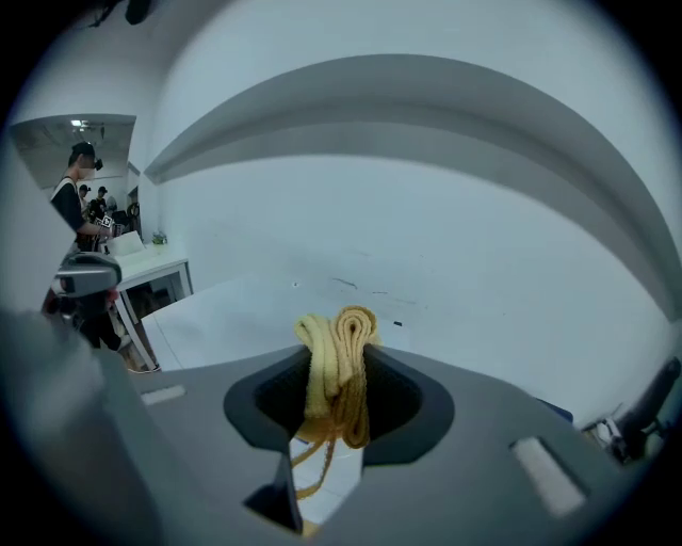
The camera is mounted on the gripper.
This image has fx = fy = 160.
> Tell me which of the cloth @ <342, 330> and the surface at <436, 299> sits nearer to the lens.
The cloth @ <342, 330>.
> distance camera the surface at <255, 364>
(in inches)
Roughly 2.7 inches.
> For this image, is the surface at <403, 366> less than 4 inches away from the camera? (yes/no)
Yes
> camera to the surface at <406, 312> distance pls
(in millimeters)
Roughly 411 millimeters from the viewpoint.
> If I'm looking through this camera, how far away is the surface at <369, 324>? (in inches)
It's 3.8 inches away.
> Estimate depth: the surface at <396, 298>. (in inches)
Around 16.2 inches.
